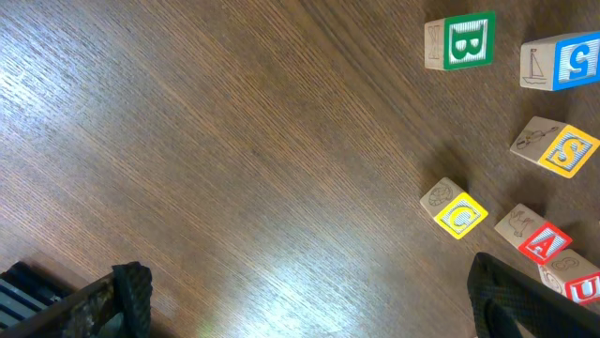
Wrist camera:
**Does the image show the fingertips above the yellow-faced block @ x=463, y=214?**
No.

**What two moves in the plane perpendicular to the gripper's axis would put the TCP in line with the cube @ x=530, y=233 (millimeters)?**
Right by 176 mm / down by 73 mm.

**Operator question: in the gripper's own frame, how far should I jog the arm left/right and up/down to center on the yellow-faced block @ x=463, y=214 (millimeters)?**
Right by 121 mm / down by 56 mm.

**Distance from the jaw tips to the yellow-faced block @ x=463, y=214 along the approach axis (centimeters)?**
11.6 cm.

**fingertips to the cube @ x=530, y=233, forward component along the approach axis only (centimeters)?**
11.5 cm.

